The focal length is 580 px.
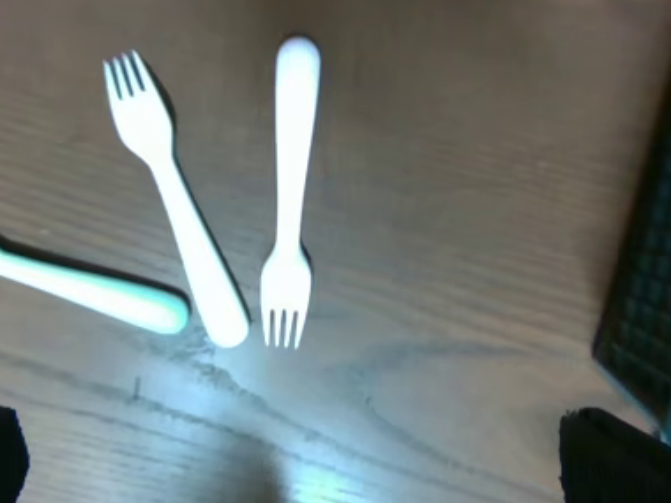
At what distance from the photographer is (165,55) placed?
11.11 inches

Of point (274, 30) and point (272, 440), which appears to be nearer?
point (274, 30)

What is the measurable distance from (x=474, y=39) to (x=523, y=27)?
2.6cm

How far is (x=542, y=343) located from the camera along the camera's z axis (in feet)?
1.056

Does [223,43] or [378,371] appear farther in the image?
[378,371]

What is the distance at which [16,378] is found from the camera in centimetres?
30.0

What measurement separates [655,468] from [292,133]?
242mm

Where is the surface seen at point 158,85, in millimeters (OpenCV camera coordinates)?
(-91, -85, 284)

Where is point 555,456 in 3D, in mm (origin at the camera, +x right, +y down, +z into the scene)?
(121, 114, 332)

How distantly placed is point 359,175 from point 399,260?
5.0 cm

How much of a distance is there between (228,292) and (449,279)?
117 millimetres

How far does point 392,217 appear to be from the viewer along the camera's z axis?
0.305m

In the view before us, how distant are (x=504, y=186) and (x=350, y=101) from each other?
92 millimetres

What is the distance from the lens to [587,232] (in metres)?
0.315

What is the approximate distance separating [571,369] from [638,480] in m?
0.265

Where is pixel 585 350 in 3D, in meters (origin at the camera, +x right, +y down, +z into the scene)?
(0.134, 0.053, 0.325)

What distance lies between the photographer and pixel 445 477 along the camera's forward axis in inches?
12.93

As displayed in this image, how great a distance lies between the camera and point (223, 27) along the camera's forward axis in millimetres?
283

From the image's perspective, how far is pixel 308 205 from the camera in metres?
0.300

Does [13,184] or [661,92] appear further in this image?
[661,92]

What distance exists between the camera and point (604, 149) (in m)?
0.310
